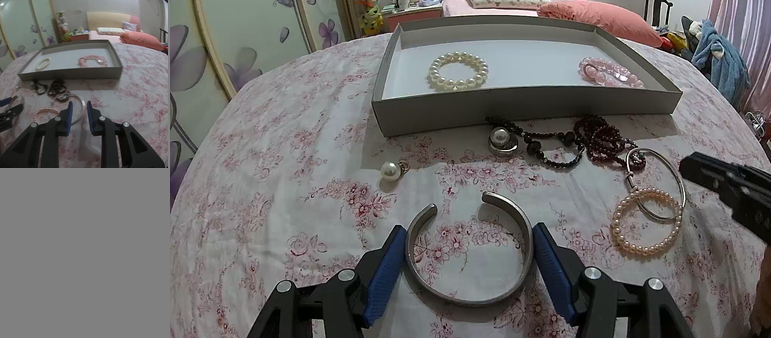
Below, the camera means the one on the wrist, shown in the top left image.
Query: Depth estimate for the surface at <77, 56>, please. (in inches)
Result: 10.7in
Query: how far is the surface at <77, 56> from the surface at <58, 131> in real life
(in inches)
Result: 10.0in
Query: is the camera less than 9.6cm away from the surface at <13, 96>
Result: no
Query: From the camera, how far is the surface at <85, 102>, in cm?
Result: 14.9cm
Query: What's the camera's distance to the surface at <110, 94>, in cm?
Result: 15.5cm
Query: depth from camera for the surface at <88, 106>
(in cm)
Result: 10.4cm
